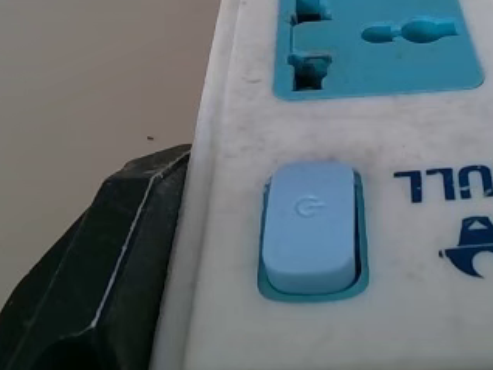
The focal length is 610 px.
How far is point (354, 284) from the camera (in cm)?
6.9
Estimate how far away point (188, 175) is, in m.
0.08
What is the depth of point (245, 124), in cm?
8.9
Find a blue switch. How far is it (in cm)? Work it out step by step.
Pixel: (310, 212)
Opposite edges: (264, 228), (355, 228)
Size in pixels = 355 - 264 = 91 px
Actual size ≈ 1.1 cm
Depth = focal length · actual size / size in pixels = 610 · 1.1 / 91 = 7.4 cm
